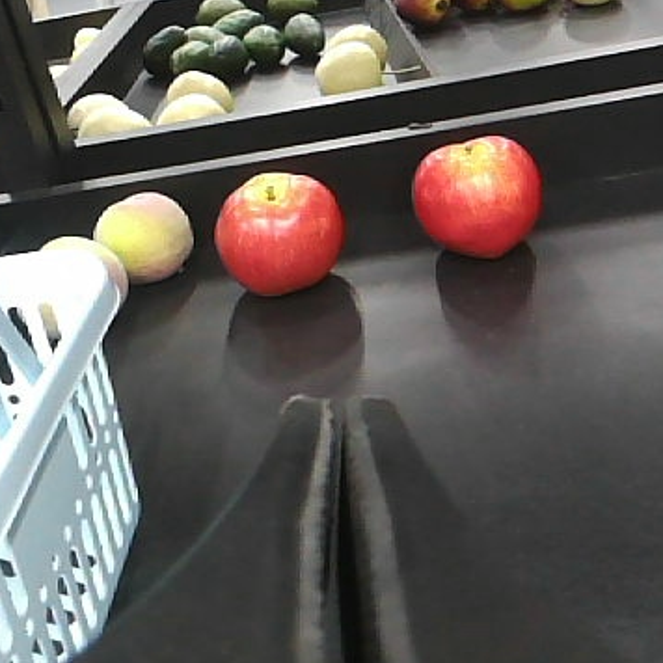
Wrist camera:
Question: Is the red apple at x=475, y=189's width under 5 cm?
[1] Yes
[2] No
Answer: [2] No

